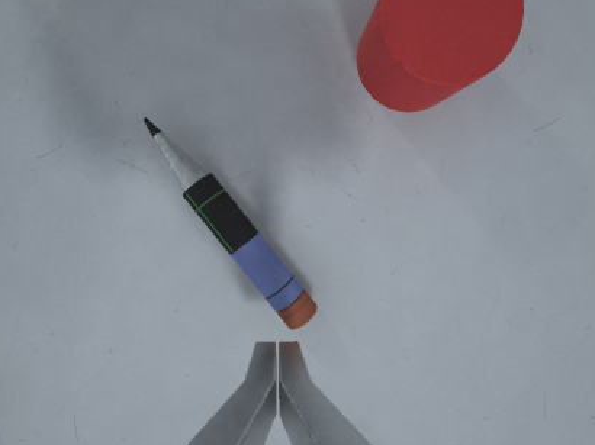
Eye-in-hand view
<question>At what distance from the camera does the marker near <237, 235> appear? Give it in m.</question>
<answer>approx. 0.148 m</answer>
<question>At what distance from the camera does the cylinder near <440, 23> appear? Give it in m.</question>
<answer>approx. 0.118 m</answer>
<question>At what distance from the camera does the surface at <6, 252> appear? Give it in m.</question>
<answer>approx. 0.162 m</answer>
